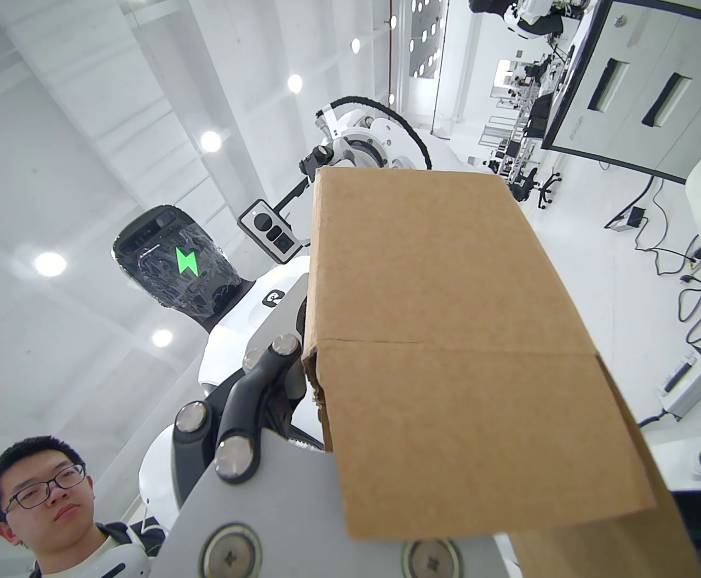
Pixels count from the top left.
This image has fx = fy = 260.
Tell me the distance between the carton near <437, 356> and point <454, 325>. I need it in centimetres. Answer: 1.0 cm
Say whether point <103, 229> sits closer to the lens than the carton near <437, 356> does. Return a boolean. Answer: false
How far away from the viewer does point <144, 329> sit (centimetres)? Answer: 346.7 cm
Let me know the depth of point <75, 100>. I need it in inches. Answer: 86.6 in
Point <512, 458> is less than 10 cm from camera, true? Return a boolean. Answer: true
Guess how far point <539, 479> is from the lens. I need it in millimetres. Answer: 48 mm
